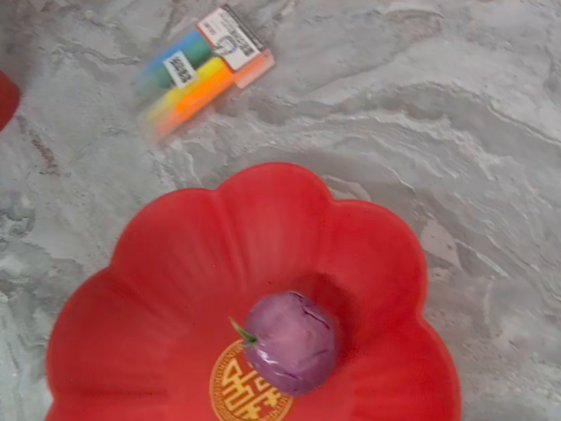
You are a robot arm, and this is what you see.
How far does the small purple fruit lie from the point of view of this shot? Answer in mm. Format: JSON

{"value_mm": 256}

Tell me how wide the small purple fruit is. Answer in mm. Format: JSON

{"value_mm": 51}

